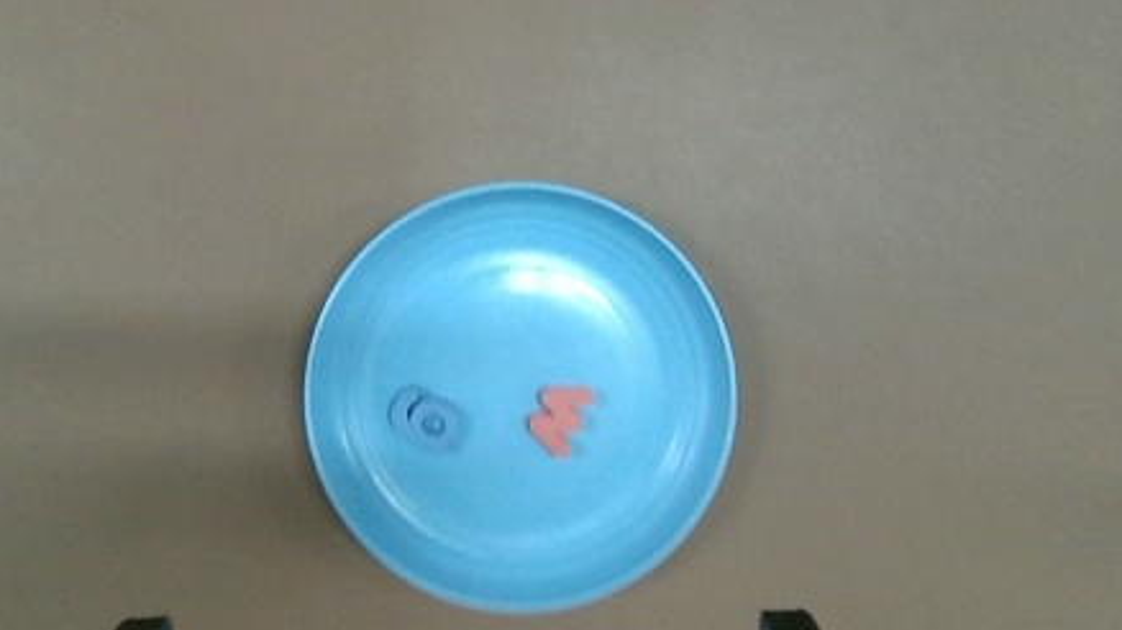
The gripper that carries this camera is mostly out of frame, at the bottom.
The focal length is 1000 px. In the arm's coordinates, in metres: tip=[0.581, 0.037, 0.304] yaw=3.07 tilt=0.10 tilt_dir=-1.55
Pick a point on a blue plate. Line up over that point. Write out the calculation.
Blue plate: at (521, 382)
Going straight down, the gripper lands at: (513, 378)
Gap right in the image ~ 0.004 m
Gap up in the image ~ -0.003 m
Image right, in the arm's axes = (cos(yaw), sin(yaw)) = (cos(3.07), sin(3.07)) = (-0.997, 0.072)
Image up, in the arm's axes = (-sin(yaw), cos(yaw)) = (-0.072, -0.997)
Move = gap right * image right + gap up * image up = 0.004 * (-0.997, 0.072) + (-0.003) * (-0.072, -0.997) = (-0.004, 0.003) m
Target = tip + move = (0.581, 0.037) + (-0.004, 0.003) = (0.577, 0.040) m
Length of the move = sqrt((-0.004)**2 + 0.003**2) = 0.005 m
Lined up before the move (within 0.02 m)? 0.005 < 0.02, so yes
